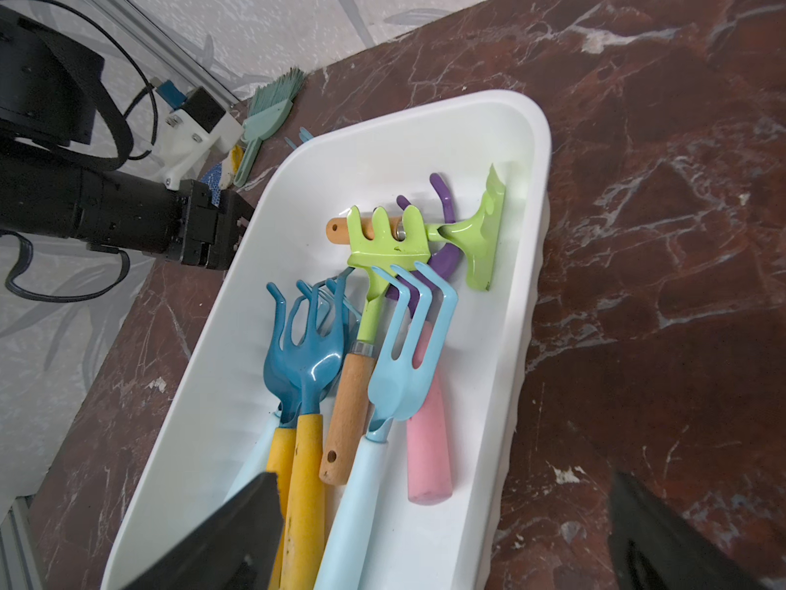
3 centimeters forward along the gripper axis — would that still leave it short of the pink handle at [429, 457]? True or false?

True

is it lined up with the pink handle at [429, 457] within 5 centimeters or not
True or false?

False

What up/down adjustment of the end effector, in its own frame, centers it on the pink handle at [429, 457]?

Down: 7.2 centimeters

